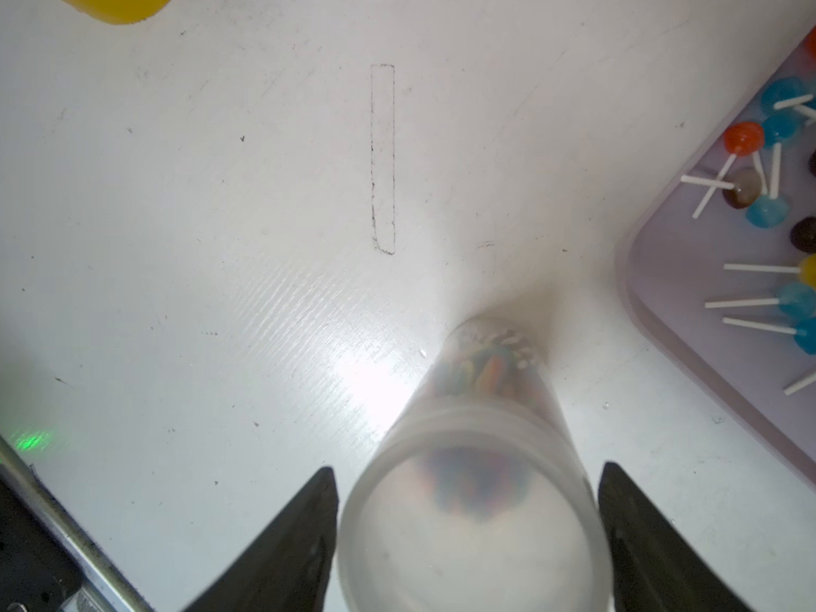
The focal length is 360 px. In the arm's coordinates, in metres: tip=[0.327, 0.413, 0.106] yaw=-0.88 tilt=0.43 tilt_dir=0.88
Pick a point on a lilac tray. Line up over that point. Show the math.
Lilac tray: pixel (741, 362)
Going straight down, the gripper lands at: (476, 380)
Gap right in the image ≈ 0.124 m
Gap up in the image ≈ 0.015 m
Image right, in the arm's axes = (cos(yaw), sin(yaw)) = (cos(-0.88), sin(-0.88)) = (0.637, -0.771)
Image up, in the arm's axes = (-sin(yaw), cos(yaw)) = (0.771, 0.637)
Move = gap right × image right + gap up × image up = 0.124 × (0.637, -0.771) + 0.015 × (0.771, 0.637) = (0.091, -0.086) m
Goal = tip + move = (0.327, 0.413) + (0.091, -0.086) = (0.418, 0.327) m
Length of the move = √(0.091² + (-0.086)²) = 0.125 m
Lined up to begin with (within 0.02 m)? 0.125 ≥ 0.02, so no
